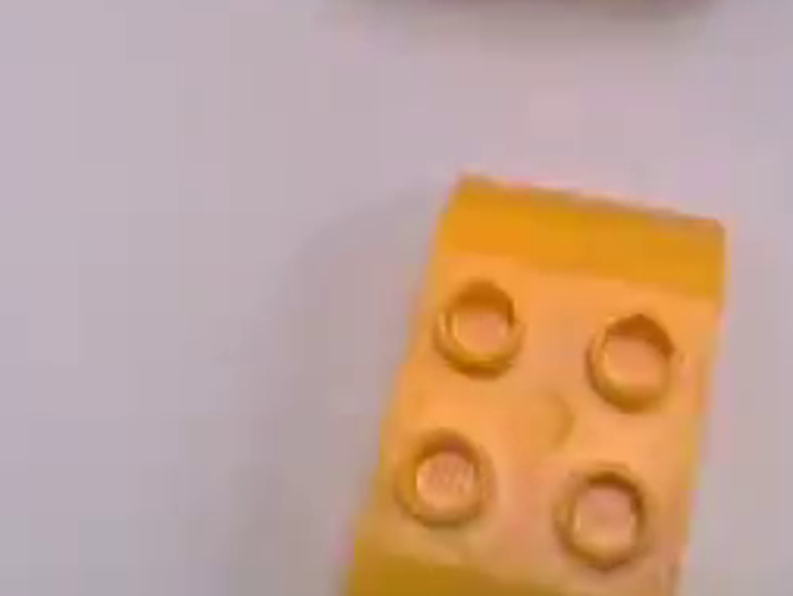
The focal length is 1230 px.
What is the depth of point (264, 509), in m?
0.144
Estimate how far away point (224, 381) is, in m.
0.152
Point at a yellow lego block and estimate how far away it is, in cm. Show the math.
Pixel: (521, 528)
Endpoints: (380, 453), (688, 509)
Span in the image = sqrt((688 - 380)^2 + (509 - 453)^2) = 313 px
True span: about 2.9 cm
Distance = focal length * true span / span in the image = 1230 * 2.9 / 313 = 11.4 cm
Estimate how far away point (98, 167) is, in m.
0.167
